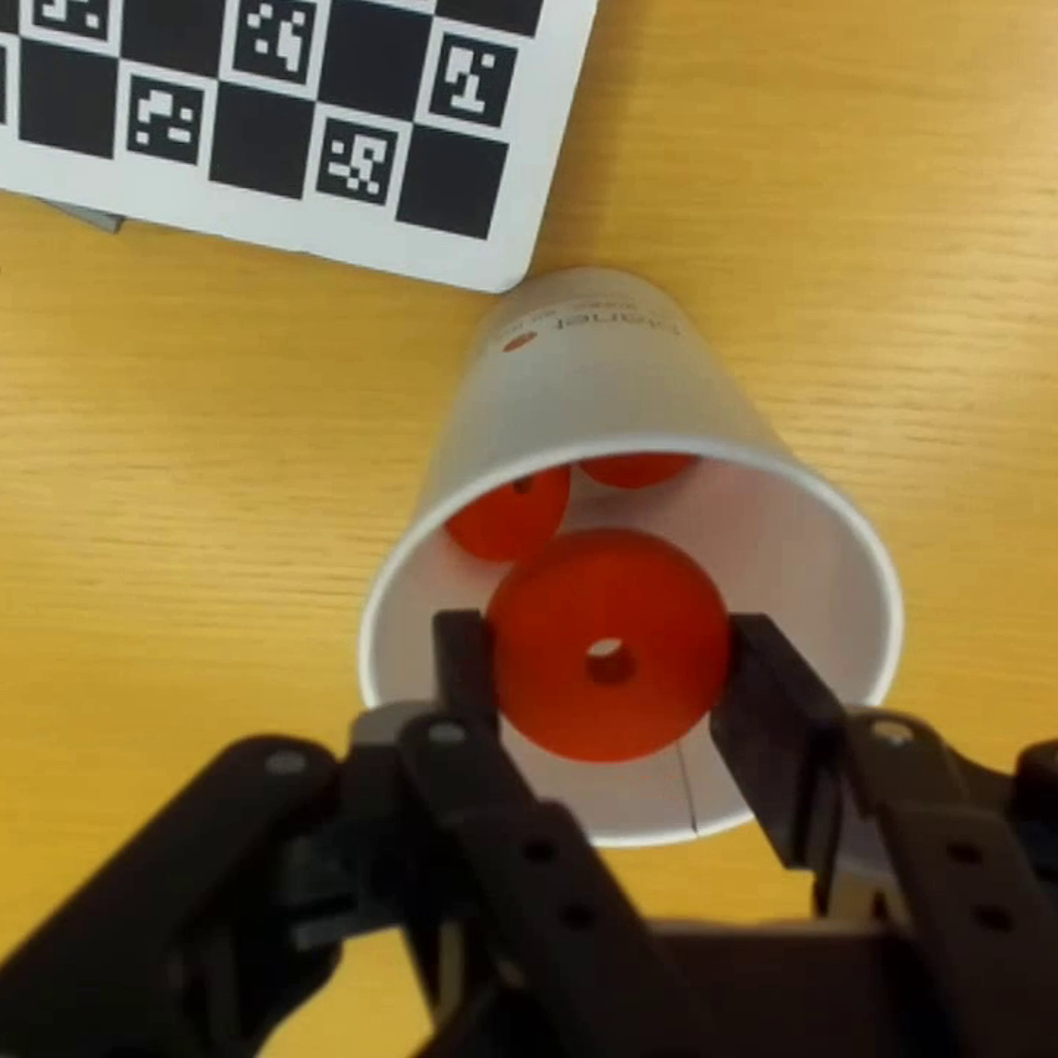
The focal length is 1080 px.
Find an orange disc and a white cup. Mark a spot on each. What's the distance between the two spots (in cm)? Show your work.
Orange disc: pixel (612, 629), depth ≈ 16.2 cm
White cup: pixel (598, 379), depth ≈ 17.8 cm
Difference across the image ≈ 4.0 cm
Depth difference = 17.8 - 16.2 = 1.6 cm
Straight-line distance = √(difference across the image² + depth difference²) = √(4.0² + 1.6²) = 4.3 cm
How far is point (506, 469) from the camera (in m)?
0.157
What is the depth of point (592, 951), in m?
0.084
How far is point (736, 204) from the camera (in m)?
0.244
